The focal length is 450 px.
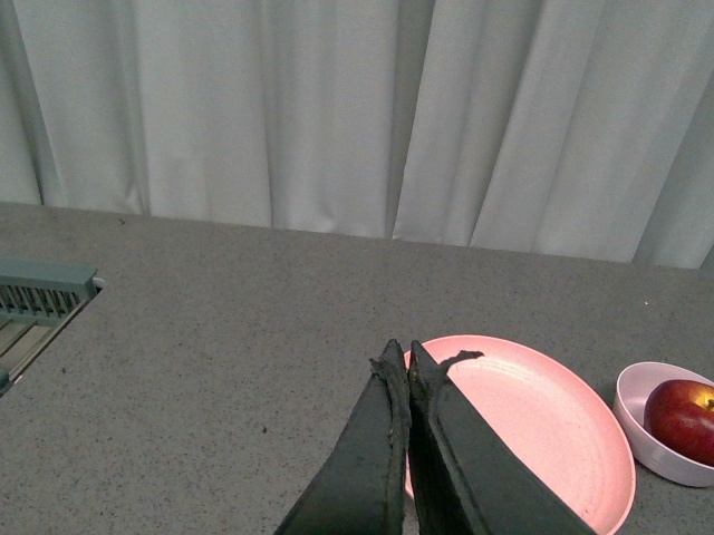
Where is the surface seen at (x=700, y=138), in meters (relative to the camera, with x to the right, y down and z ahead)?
(0.486, -0.192, 0.624)

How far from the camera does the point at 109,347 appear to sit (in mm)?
487

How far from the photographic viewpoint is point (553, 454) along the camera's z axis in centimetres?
40.4

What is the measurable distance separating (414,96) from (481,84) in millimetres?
90

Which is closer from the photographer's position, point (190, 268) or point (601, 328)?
point (601, 328)

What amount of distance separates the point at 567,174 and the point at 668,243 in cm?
22.4

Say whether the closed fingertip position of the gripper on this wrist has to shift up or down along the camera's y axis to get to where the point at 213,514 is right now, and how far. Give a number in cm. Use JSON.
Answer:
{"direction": "down", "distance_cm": 16.8}

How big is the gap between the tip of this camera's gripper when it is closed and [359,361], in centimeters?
40.0

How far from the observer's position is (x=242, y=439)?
0.40 metres

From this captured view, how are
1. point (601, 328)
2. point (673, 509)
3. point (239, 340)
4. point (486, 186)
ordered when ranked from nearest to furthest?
point (673, 509) → point (239, 340) → point (601, 328) → point (486, 186)

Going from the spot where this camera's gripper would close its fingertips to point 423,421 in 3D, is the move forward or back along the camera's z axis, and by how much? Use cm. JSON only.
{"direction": "back", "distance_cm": 2.3}

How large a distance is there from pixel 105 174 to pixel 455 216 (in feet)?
1.86

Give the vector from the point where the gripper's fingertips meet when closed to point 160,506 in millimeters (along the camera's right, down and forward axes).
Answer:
(-164, 164, 244)

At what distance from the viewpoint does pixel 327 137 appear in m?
0.65

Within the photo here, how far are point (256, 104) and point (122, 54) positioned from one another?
200mm

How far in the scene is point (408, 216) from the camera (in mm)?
703

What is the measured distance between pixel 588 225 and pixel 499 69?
28.2 centimetres

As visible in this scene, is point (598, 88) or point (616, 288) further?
point (616, 288)

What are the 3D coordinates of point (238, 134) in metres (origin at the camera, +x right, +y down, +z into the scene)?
(-0.175, -0.207, 0.656)

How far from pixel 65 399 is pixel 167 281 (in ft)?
0.67

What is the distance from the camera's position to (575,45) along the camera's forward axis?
549 mm

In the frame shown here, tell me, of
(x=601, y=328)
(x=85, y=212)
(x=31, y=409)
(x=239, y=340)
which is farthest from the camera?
(x=85, y=212)

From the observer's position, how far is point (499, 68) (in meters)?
0.58

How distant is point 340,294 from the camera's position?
1.957 ft

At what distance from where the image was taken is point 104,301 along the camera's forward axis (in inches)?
21.76

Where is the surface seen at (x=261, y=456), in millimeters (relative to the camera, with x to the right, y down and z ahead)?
(-83, 159, 388)

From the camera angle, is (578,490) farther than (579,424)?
No
